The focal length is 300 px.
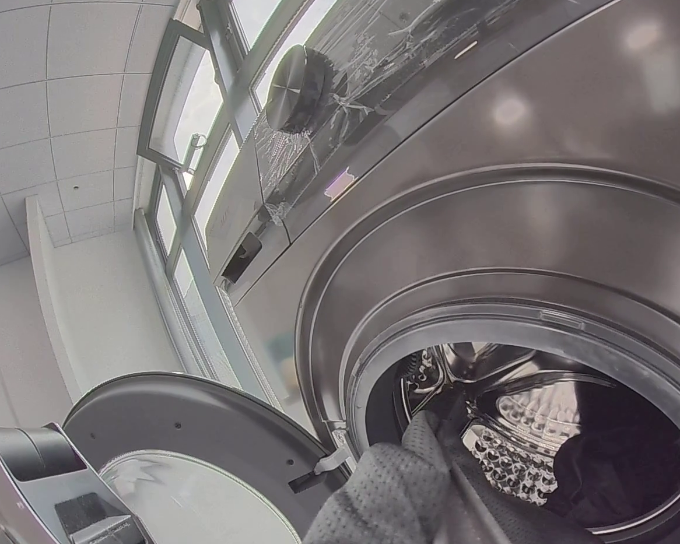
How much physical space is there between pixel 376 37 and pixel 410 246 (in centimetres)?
11.9

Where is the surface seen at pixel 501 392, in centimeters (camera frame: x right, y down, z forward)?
(28.2, 21.6, 46.0)

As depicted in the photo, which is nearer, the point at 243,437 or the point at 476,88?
the point at 476,88

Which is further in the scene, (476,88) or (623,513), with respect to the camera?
(623,513)

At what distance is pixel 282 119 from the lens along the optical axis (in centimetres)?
19.3

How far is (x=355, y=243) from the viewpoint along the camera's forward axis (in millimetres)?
203

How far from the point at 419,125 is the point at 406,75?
2.6cm

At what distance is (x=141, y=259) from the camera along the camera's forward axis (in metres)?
3.257

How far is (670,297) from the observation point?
0.077m

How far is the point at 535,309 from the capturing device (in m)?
0.124

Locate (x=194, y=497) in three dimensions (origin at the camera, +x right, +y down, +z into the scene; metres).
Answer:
(-0.177, 0.244, 0.280)

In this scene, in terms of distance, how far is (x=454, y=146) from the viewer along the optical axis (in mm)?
130

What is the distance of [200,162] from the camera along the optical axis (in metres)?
2.098

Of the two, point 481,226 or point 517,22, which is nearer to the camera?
point 517,22

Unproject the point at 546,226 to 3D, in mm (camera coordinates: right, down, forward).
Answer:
(90, -22, 113)

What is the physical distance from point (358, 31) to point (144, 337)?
11.798 feet

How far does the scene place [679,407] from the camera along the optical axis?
72mm

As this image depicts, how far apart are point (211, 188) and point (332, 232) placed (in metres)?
2.243

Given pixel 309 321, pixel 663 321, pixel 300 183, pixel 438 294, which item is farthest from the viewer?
pixel 309 321

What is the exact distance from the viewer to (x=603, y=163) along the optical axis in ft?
0.278

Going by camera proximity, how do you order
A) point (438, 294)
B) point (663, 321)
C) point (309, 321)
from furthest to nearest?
point (309, 321), point (438, 294), point (663, 321)

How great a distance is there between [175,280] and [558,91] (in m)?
3.780

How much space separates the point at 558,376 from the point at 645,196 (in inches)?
16.28
